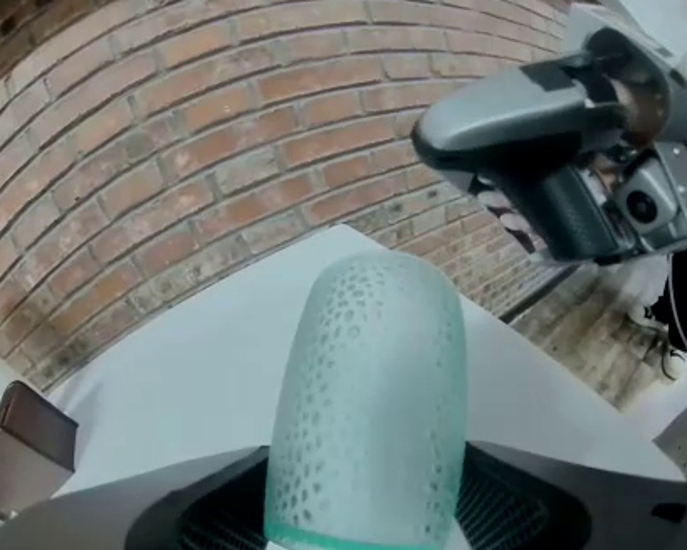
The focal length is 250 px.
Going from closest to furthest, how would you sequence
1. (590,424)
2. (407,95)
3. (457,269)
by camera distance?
(590,424) < (407,95) < (457,269)

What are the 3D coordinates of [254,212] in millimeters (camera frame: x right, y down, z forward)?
(-162, -116, 464)

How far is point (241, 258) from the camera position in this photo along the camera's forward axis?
483 mm

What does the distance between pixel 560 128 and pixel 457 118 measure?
0.04 meters

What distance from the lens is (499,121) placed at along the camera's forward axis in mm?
89

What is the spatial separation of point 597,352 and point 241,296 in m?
1.29

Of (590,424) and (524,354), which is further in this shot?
(524,354)

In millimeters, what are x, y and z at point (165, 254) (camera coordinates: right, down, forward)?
(-318, -47, 419)

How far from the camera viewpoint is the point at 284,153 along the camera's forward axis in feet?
1.46

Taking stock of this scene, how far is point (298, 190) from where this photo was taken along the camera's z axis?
1.577 feet

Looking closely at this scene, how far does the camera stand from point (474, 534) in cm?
5.0

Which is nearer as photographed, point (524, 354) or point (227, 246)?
point (524, 354)

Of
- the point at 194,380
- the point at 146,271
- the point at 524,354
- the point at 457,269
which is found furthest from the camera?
the point at 457,269

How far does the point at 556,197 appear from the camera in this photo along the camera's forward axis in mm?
95

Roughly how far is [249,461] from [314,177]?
19.10 inches

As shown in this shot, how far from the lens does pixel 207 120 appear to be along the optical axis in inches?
14.74

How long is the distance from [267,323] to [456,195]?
22.07 inches

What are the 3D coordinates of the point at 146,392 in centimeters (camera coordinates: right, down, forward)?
(-26.9, 14.3, 27.3)

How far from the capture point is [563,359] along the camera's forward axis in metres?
0.77

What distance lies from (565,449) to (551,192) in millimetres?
164

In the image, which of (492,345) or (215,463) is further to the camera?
(492,345)

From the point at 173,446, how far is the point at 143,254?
0.34 m

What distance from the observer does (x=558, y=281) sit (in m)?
1.07
